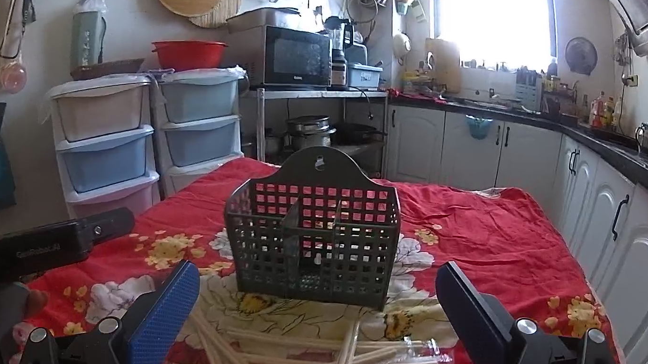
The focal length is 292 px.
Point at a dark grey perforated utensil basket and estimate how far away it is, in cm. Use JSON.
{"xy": [316, 237], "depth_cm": 28.7}
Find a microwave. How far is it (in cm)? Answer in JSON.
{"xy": [298, 58], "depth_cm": 120.8}
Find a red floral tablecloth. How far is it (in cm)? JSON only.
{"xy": [501, 242], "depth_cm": 39.8}
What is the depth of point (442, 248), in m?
0.404
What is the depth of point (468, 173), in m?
1.776
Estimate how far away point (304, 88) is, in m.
1.282
